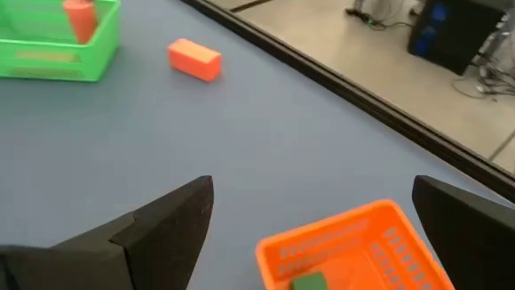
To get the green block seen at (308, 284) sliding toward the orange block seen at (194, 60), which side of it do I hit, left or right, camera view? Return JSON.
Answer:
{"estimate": "right"}
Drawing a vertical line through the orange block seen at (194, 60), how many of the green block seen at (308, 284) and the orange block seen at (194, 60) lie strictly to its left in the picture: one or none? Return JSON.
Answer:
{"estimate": "none"}
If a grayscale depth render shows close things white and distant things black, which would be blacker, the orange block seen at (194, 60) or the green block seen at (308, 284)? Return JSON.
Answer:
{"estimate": "the orange block"}
